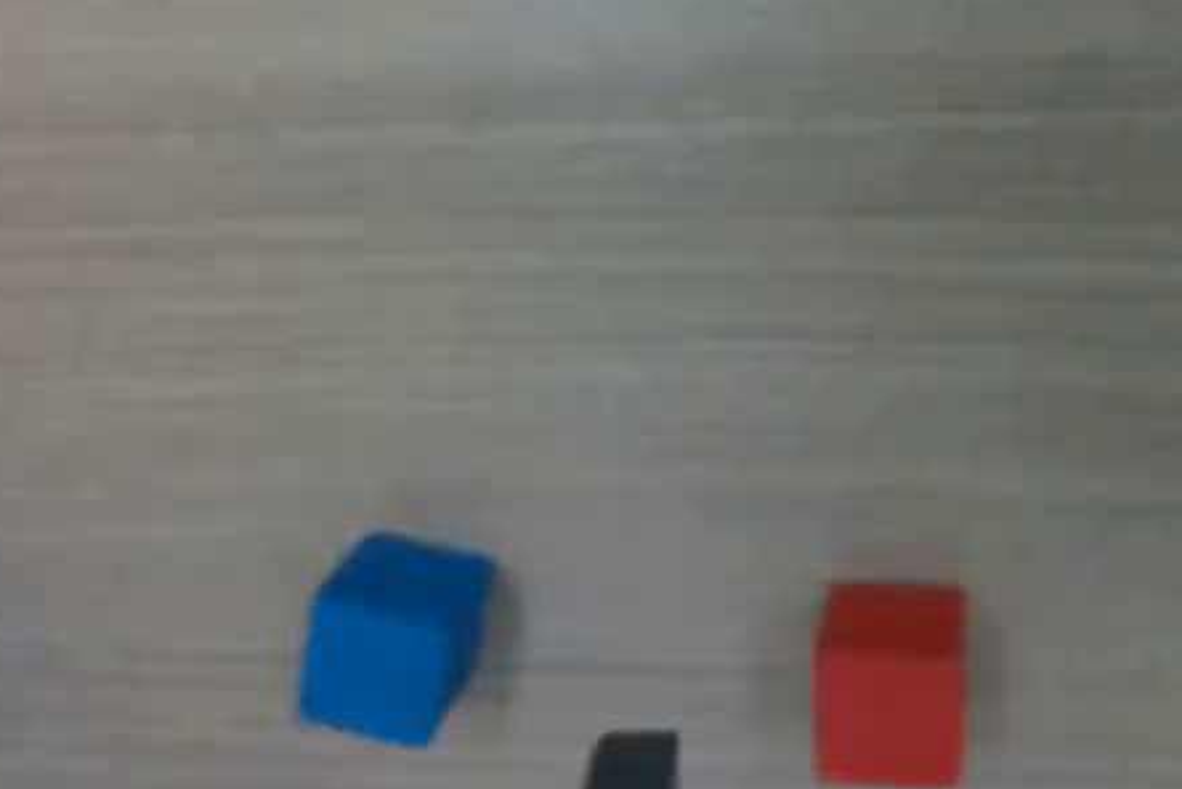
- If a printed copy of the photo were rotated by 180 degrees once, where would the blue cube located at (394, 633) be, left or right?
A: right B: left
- A: right
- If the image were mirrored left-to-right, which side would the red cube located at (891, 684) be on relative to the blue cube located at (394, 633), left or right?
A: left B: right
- A: left
